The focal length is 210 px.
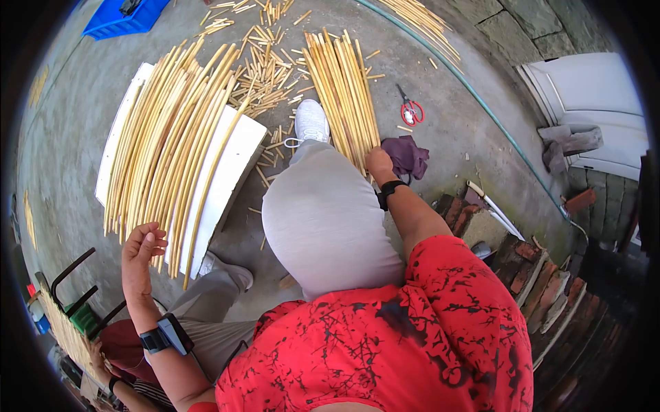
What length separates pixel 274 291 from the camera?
0.712 m

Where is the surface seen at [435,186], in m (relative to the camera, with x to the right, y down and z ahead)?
(0.390, -0.063, 0.720)

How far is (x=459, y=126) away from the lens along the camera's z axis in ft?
2.274

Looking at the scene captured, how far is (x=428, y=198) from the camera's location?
733 mm

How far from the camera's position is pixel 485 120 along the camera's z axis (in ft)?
2.309

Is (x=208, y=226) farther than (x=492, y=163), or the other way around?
(x=492, y=163)

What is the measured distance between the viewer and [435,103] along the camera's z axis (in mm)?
656

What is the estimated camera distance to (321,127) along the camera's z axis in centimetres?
57.2

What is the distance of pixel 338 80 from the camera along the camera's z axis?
56.2 cm

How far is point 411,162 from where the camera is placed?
623 mm

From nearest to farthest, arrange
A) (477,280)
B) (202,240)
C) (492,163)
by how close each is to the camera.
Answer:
1. (477,280)
2. (202,240)
3. (492,163)

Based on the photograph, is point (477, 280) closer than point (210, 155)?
Yes

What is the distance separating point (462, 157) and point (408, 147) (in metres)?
0.296

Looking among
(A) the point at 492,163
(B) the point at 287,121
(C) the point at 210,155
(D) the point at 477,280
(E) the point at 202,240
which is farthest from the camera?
(A) the point at 492,163

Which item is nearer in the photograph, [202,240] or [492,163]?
[202,240]

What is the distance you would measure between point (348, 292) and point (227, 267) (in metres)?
0.537

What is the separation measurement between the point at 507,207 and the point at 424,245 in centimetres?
95.9

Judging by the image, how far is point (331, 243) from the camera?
0.180 meters

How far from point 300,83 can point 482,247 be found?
77.4cm

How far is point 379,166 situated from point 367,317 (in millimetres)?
410

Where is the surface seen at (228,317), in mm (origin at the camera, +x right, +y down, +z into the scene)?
(-424, 471, 705)

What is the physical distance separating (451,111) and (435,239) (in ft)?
2.201

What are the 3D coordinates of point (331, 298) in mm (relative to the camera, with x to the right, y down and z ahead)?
(0, 101, 209)
